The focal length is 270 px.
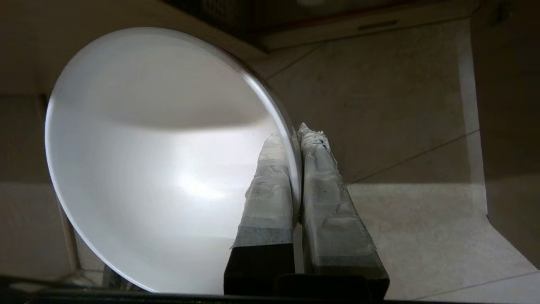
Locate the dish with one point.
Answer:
[160,169]

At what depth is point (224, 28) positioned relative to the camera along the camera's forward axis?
1.379 ft

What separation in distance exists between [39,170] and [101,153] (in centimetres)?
98.8

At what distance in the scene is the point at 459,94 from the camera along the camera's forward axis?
1.897 ft

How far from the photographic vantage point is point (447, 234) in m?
0.641

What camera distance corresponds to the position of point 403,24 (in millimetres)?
559

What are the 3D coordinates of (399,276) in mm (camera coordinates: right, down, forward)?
(333, 315, 700)

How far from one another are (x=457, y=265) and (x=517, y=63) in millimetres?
486

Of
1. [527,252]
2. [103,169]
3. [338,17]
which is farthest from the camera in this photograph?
[338,17]

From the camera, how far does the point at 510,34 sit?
39.3 cm

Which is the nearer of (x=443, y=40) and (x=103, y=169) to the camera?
(x=103, y=169)

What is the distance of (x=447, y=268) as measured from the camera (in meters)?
0.656

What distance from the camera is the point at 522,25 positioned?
0.365 metres

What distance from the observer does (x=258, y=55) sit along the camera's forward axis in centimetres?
63.3

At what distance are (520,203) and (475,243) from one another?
0.801 feet

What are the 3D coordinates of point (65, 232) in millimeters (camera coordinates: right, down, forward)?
(-797, 301, 1045)

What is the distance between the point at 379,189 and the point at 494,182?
0.744 ft

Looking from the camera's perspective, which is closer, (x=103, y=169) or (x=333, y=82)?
(x=103, y=169)
